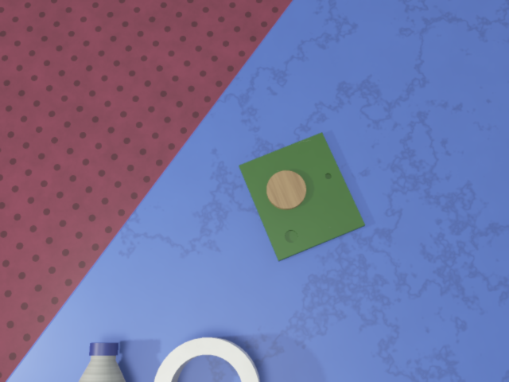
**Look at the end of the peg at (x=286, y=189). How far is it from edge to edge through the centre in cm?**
About 5 cm.

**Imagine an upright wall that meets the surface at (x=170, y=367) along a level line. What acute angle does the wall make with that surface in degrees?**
About 90°.

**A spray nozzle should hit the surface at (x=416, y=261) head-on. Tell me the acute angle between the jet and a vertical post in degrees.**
About 0°.

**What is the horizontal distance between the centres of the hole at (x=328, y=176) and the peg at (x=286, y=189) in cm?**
About 5 cm.

